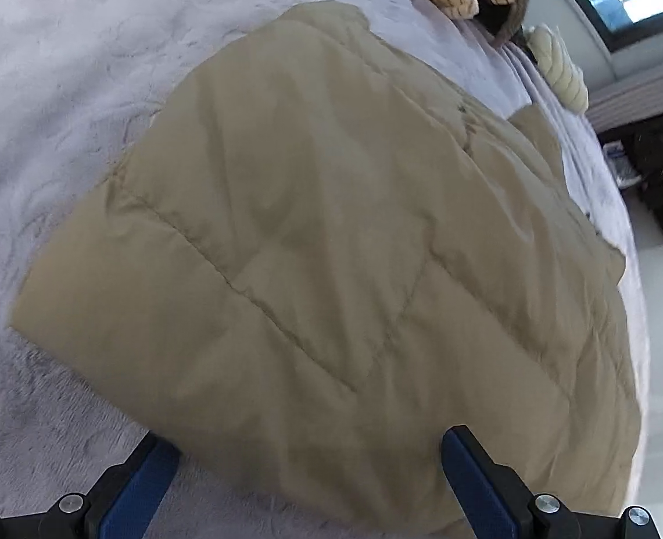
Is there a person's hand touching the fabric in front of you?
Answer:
No, no hand is in view.
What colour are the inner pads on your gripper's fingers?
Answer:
dark blue
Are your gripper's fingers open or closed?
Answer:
open
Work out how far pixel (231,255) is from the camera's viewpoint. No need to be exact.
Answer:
107 mm
